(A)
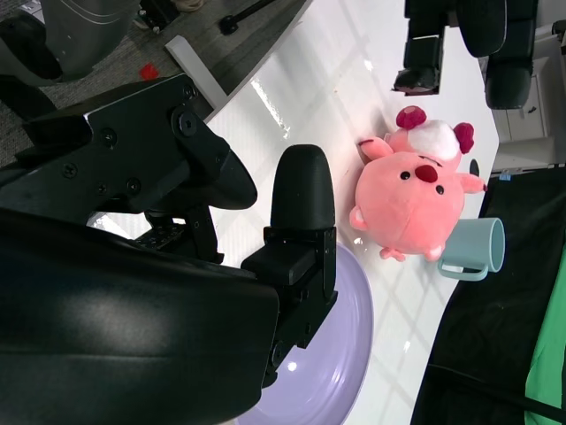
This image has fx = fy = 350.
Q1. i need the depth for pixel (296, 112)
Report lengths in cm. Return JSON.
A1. {"answer_cm": 36.5}

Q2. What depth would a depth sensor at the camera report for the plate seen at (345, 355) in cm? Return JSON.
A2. {"answer_cm": 41.7}

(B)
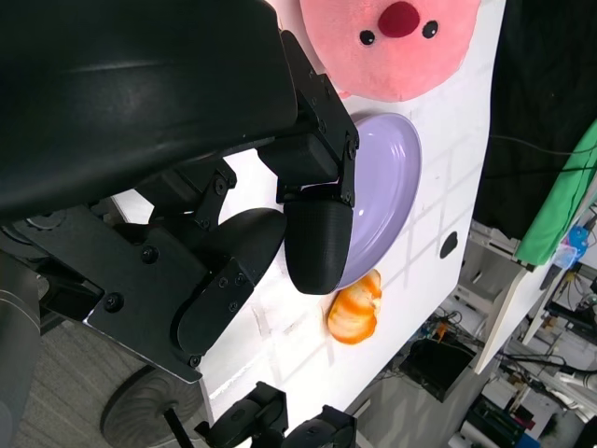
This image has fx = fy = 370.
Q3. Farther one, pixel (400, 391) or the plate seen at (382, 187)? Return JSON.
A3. {"answer": "pixel (400, 391)"}

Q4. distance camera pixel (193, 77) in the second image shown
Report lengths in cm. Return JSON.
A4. {"answer_cm": 6.6}

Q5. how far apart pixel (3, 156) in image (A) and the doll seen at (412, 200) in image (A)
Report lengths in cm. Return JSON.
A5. {"answer_cm": 82.0}

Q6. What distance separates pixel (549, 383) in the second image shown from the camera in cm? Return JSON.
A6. {"answer_cm": 235.3}

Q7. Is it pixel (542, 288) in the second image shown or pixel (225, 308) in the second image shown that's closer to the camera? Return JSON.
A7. {"answer": "pixel (225, 308) in the second image shown"}

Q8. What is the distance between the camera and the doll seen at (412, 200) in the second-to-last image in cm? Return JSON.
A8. {"answer_cm": 38.5}

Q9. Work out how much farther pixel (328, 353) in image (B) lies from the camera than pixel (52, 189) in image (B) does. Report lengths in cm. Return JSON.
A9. {"answer_cm": 49.5}

